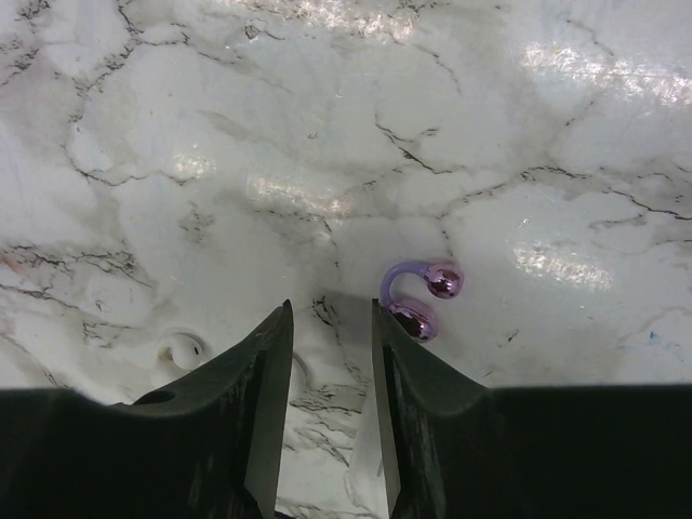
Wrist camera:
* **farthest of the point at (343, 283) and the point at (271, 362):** the point at (343, 283)
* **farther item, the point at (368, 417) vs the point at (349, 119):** the point at (368, 417)
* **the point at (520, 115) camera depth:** 12.8 cm
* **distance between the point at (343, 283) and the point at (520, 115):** 8.3 cm
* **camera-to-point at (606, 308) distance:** 14.2 cm
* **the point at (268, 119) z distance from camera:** 14.6 cm
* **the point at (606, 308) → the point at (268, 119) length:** 13.2 cm
